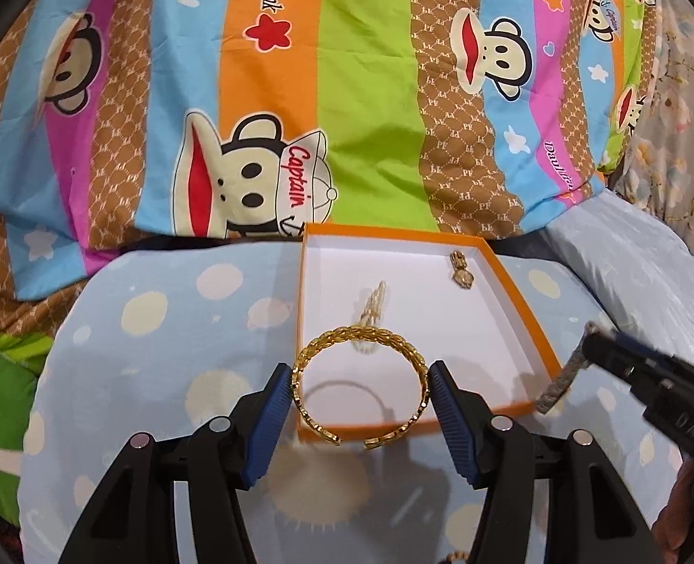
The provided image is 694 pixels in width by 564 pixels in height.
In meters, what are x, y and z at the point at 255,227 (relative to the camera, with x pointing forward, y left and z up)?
(0.339, 0.111, 0.066)

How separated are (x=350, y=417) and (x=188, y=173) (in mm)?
327

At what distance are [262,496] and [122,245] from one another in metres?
0.365

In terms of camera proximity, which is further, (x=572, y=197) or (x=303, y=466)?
(x=572, y=197)

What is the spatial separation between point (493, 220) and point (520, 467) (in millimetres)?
400

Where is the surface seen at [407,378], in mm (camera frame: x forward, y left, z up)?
(207, -45, -72)

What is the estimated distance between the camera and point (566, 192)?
17.22 inches

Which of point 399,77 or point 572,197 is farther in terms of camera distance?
point 572,197

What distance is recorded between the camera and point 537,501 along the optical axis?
0.424 feet

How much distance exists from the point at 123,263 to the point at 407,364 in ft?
1.050

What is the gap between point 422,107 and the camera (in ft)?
1.184

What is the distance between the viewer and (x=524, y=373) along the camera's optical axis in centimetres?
21.4

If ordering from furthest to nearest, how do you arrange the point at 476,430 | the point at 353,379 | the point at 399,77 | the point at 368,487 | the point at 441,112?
1. the point at 441,112
2. the point at 399,77
3. the point at 353,379
4. the point at 368,487
5. the point at 476,430

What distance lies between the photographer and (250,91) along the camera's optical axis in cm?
29.5

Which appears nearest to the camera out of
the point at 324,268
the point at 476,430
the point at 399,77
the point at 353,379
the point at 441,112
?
the point at 476,430

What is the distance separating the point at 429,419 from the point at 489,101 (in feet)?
1.649

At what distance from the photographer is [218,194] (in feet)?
1.041

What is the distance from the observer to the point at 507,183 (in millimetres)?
388

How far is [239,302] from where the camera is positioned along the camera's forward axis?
0.243 metres

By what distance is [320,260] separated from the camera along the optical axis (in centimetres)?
29.1

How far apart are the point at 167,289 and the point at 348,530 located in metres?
0.251

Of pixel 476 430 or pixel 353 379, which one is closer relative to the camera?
pixel 476 430

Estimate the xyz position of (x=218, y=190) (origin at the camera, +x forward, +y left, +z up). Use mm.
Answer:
(313, 153, 110)
